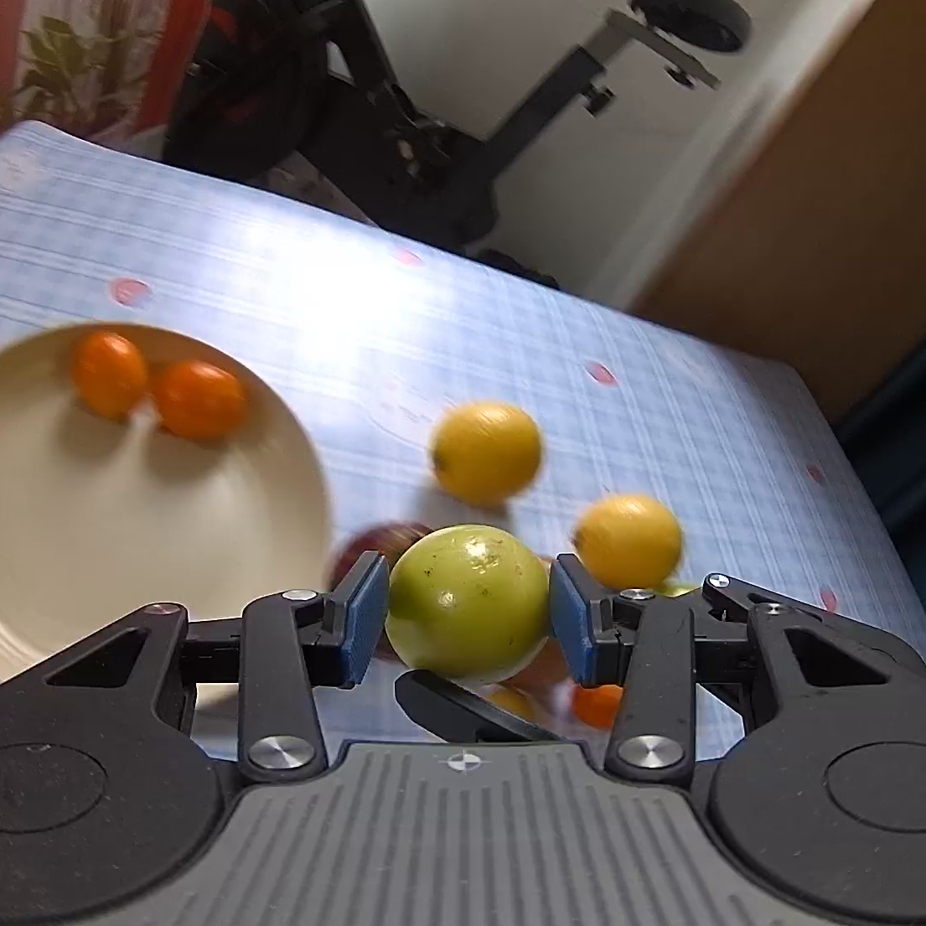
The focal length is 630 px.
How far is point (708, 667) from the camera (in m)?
0.092
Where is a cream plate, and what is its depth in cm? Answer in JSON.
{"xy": [52, 519], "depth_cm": 22.2}
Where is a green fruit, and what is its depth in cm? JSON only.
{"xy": [467, 591], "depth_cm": 13.9}
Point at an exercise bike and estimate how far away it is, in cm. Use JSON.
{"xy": [261, 95], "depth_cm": 99.7}
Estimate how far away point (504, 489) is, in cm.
32.0
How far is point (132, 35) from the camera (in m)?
0.720
